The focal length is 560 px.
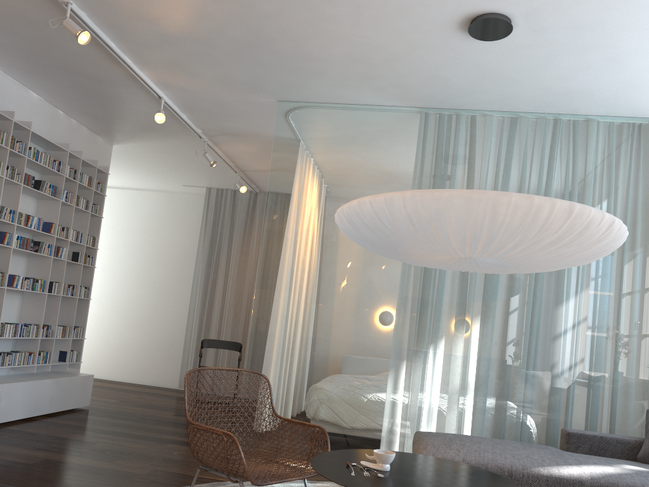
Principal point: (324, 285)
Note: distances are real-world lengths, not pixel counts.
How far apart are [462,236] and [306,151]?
7.26 ft

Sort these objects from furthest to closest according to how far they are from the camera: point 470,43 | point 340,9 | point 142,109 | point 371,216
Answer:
point 142,109 → point 470,43 → point 340,9 → point 371,216

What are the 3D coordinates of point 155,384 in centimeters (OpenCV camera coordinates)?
(-236, 138, 783)

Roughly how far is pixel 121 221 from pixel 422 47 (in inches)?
234

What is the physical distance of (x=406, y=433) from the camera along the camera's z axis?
13.3 feet

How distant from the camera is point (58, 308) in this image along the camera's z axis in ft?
16.9

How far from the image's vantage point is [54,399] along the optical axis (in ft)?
16.5

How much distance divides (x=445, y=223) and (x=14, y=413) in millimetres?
3906

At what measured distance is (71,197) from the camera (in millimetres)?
5217

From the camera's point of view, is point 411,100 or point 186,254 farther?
point 186,254

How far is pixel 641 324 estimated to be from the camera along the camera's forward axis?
153 inches

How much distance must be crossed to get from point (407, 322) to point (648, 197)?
1909 mm

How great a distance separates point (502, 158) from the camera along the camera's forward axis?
13.6ft

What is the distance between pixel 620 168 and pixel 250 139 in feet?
10.7

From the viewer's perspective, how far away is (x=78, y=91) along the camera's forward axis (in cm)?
474

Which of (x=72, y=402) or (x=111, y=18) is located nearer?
(x=111, y=18)

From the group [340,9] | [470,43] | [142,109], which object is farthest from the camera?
[142,109]

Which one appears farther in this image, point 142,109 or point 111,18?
point 142,109

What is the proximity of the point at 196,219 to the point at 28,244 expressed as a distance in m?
3.40

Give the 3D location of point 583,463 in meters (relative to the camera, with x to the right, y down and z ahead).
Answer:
(1.42, 0.98, 3.08)

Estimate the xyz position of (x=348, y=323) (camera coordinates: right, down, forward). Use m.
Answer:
(0.18, 0.29, 4.20)

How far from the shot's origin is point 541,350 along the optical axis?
3.98 m

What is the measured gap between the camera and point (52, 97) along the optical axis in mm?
4951
